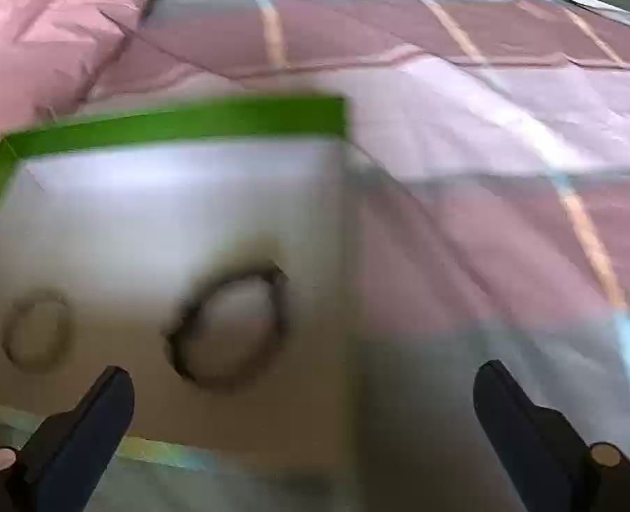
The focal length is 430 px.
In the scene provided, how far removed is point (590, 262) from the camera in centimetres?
24.9

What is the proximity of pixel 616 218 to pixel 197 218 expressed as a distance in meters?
0.313

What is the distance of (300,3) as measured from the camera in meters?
0.451

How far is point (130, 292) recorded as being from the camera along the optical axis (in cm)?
26.4

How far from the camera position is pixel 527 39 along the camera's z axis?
1.297ft

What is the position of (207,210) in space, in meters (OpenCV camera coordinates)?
(-0.076, -0.032, 0.293)

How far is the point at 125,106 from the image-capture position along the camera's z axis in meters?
0.375

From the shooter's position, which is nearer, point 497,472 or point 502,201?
point 497,472

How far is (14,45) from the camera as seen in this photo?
1.130 ft

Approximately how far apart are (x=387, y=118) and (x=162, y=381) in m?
0.258

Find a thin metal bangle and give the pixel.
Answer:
[37, 329]

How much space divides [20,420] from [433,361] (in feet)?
0.707

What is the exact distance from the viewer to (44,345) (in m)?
0.244

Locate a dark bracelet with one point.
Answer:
(233, 327)

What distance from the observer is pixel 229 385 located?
0.747 feet

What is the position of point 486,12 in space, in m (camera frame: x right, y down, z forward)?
(0.209, -0.292, 0.426)

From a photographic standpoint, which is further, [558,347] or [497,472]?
[558,347]

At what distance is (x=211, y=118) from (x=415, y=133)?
0.158 m

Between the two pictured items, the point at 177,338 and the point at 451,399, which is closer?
the point at 451,399
